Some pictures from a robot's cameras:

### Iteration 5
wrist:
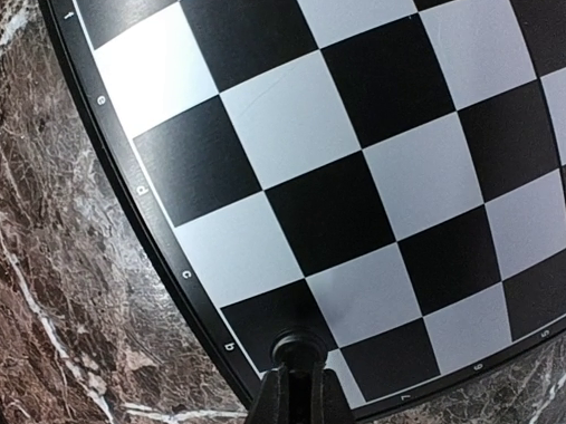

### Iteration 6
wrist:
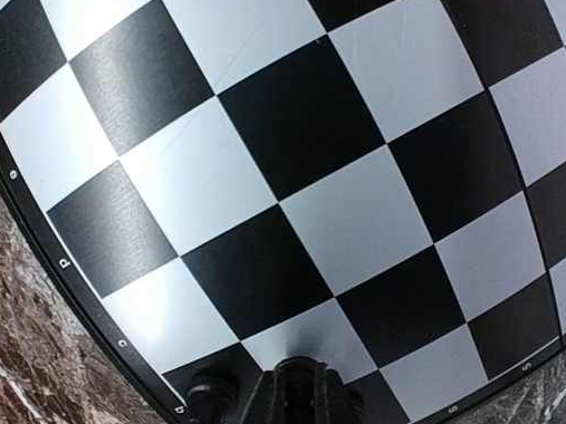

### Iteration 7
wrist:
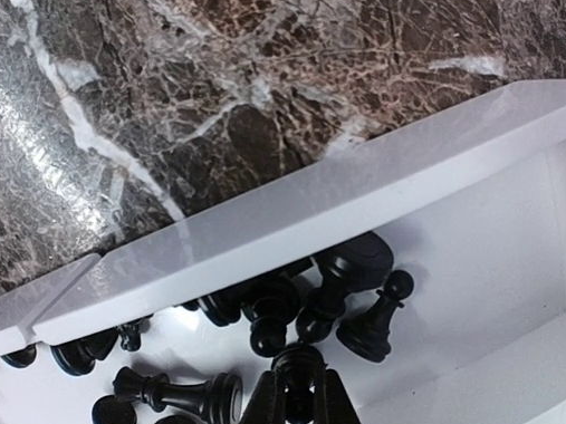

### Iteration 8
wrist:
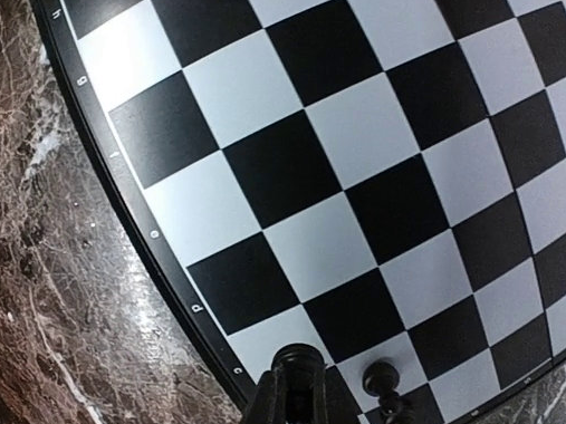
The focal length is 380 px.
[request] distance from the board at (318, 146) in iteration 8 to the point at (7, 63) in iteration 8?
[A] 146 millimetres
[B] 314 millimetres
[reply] A
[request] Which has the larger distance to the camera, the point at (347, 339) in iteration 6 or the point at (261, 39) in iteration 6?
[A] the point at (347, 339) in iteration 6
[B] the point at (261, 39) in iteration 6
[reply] A
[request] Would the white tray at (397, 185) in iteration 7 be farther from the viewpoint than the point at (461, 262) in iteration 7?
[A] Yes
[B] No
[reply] B
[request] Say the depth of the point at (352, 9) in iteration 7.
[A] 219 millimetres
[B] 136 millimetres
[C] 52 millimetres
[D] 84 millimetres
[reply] D
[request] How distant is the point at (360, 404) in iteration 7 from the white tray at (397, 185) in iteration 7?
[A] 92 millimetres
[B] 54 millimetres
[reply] A
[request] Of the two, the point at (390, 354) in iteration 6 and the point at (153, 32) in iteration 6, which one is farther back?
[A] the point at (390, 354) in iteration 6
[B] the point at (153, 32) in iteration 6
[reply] A
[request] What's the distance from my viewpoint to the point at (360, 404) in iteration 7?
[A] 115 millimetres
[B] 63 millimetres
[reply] A
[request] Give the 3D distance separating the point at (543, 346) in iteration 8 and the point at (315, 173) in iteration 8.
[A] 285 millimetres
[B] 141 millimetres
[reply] B
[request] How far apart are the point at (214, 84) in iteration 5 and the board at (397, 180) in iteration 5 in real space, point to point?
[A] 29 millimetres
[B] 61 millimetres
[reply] B
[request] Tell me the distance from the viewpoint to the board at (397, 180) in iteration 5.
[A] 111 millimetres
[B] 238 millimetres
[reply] A
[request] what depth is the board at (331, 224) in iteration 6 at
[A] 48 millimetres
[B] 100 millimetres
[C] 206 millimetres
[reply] B
